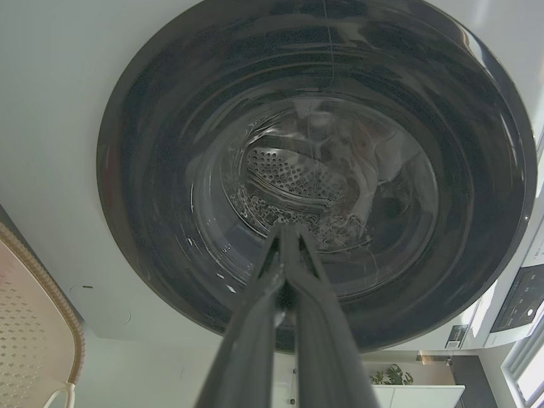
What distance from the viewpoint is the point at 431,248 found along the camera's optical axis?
1.227 feet

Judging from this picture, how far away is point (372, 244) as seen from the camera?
42.9cm

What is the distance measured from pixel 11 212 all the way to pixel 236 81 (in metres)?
0.404

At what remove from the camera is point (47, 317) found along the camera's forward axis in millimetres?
417

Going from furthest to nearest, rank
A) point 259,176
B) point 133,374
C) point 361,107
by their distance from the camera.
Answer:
point 133,374, point 259,176, point 361,107

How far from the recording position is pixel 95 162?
0.394 m

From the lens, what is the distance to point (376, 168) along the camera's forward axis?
0.371m

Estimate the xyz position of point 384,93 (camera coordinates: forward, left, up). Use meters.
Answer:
(0.296, -0.109, 0.106)

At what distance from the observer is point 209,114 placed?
0.339m

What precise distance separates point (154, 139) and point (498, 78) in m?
0.343

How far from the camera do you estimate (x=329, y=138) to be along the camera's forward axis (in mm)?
367

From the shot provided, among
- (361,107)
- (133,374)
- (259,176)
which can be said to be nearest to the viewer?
(361,107)

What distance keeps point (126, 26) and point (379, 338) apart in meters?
0.508

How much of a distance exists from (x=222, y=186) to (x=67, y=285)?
0.348 meters

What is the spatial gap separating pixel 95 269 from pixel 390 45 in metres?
0.508

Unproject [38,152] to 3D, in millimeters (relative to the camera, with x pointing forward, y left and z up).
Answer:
(400, 298, 67)

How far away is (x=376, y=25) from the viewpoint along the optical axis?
0.870 feet

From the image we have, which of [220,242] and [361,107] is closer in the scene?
[361,107]

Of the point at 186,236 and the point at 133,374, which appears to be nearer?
the point at 186,236

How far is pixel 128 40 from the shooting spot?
32.0cm

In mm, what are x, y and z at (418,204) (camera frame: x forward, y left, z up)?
(361, -176, 0)

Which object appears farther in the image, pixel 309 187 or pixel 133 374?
pixel 133 374

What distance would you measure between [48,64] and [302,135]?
0.291m
